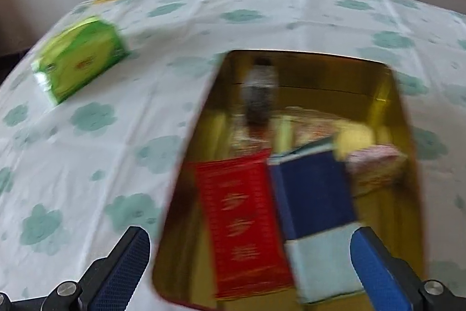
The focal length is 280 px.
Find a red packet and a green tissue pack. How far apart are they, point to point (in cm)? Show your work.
Red packet: at (235, 190), depth ≈ 20.6 cm
Green tissue pack: at (72, 58), depth ≈ 31.4 cm
Difference across the image ≈ 28.0 cm
Depth difference = 31.4 - 20.6 = 10.8 cm
Total distance = √(difference across the image² + depth difference²) = √(28.0² + 10.8²) = 30.0 cm
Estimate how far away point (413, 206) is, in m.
0.18
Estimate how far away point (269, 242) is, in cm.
19.1
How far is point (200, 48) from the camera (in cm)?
36.3
